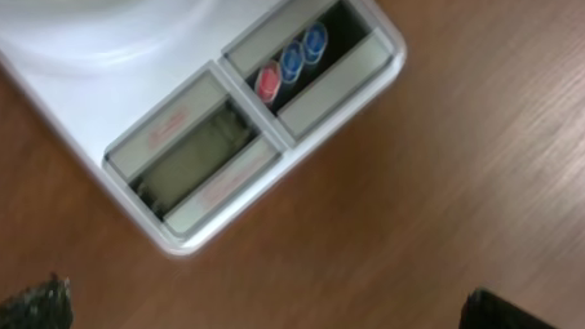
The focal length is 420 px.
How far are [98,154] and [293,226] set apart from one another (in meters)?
0.10

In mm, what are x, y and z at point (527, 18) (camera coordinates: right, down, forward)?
(127, -79, 230)

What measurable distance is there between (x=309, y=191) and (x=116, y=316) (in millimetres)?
119

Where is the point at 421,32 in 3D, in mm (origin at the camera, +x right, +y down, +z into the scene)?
(69, -70, 227)

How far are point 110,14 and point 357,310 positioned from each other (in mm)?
183

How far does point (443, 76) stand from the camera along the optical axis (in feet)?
0.74

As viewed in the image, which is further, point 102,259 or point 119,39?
point 102,259

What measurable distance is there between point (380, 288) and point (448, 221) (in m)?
0.05

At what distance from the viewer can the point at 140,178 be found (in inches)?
7.75

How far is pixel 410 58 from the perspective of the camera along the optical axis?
0.23m

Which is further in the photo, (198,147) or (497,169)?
(497,169)

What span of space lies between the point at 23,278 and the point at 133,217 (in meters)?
0.07

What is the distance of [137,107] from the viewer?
0.20 meters

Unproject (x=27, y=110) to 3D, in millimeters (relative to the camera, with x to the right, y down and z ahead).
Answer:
(-141, -29, 215)

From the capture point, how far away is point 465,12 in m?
0.23

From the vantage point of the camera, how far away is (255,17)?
0.20 m

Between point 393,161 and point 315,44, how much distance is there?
0.07m

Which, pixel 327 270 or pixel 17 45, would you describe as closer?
pixel 17 45

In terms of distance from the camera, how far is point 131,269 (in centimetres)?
21.4

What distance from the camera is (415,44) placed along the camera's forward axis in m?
0.23

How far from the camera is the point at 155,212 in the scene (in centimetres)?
19.8
